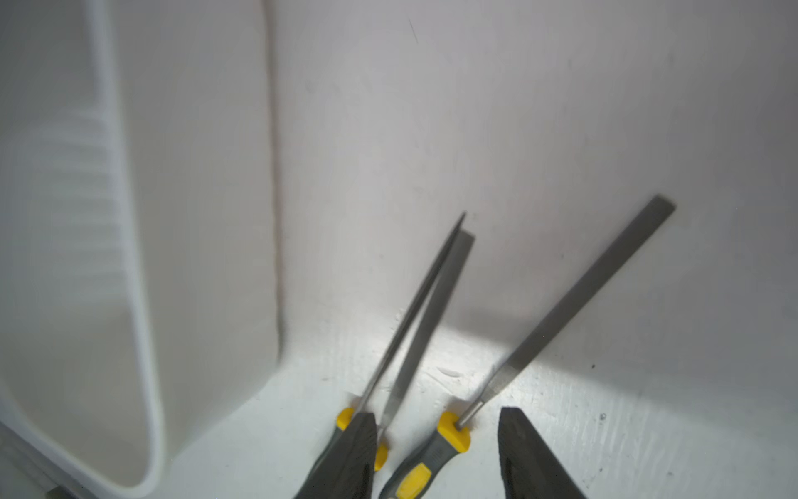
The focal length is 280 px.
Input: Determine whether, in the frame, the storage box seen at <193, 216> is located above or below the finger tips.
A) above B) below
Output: A) above
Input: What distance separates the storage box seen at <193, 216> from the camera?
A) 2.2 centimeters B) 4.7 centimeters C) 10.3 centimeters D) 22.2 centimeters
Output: C) 10.3 centimeters
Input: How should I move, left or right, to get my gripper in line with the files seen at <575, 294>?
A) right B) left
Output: A) right
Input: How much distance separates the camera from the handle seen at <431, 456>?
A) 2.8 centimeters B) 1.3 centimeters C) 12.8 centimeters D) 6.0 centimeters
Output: C) 12.8 centimeters
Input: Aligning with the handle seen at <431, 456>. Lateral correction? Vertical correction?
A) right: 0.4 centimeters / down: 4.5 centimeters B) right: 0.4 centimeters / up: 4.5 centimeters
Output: A) right: 0.4 centimeters / down: 4.5 centimeters
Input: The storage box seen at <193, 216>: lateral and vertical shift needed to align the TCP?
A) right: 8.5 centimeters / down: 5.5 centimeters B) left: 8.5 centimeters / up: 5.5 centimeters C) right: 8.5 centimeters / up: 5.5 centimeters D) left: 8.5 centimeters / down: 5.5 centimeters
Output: B) left: 8.5 centimeters / up: 5.5 centimeters
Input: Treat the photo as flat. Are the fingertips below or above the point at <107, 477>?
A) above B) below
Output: A) above
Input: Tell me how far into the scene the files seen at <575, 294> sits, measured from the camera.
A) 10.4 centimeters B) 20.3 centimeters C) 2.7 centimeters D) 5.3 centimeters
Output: A) 10.4 centimeters
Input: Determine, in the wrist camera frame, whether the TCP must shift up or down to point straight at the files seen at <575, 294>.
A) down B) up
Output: B) up
